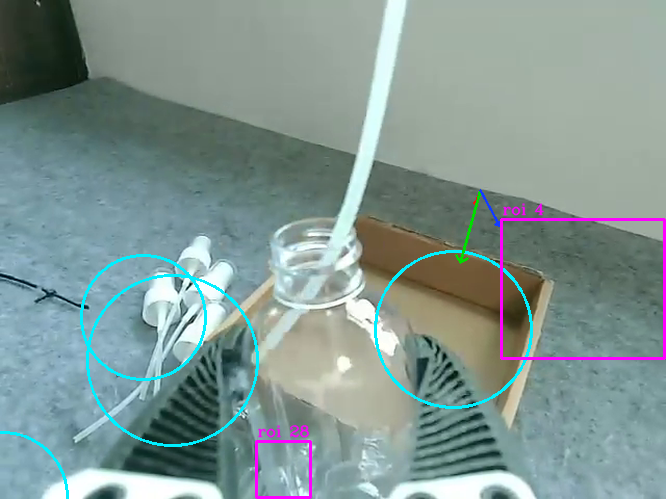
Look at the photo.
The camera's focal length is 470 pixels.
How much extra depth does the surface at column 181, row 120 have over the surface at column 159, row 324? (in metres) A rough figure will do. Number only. 0.27
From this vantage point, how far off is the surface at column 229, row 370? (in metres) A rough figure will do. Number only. 0.11
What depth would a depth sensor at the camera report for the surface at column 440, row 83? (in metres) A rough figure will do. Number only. 0.43
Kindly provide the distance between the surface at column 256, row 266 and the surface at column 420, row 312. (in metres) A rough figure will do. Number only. 0.13
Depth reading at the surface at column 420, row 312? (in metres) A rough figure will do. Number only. 0.32
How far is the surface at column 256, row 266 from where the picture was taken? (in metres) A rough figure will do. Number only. 0.35
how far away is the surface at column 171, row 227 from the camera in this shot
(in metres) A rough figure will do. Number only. 0.39
